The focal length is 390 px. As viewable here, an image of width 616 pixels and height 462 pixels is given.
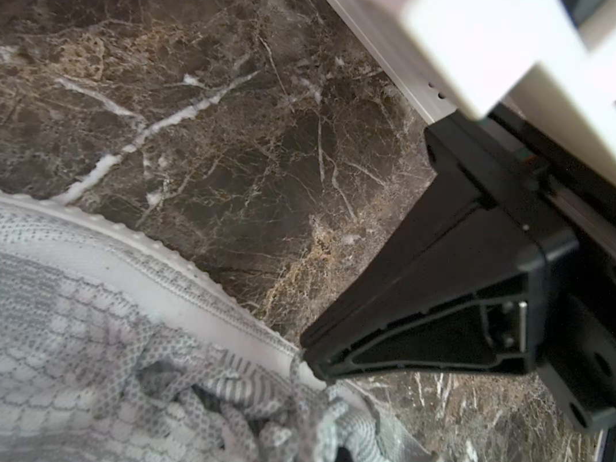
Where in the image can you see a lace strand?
(296, 388)

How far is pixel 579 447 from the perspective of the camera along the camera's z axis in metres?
0.34

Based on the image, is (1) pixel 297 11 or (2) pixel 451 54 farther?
(1) pixel 297 11

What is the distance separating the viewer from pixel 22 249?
135 mm

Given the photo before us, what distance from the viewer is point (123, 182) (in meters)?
0.19

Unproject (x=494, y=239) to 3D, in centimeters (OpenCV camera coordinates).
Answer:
(5.2, 0.2, 10.6)

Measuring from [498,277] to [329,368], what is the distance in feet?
0.21

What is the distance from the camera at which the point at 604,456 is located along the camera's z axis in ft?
1.16

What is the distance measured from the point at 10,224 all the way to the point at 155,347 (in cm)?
6.2

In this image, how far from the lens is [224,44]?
9.47 inches

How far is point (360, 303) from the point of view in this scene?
4.92 inches

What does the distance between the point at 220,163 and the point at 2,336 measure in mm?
123

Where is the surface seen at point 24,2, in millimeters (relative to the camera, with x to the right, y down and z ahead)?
(-129, -98, 186)

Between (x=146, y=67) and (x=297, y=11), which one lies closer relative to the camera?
(x=146, y=67)

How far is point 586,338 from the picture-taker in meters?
0.10

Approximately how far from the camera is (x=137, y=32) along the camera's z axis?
21.3cm

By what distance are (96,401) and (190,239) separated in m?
0.09

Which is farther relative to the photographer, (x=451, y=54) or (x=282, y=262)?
(x=282, y=262)
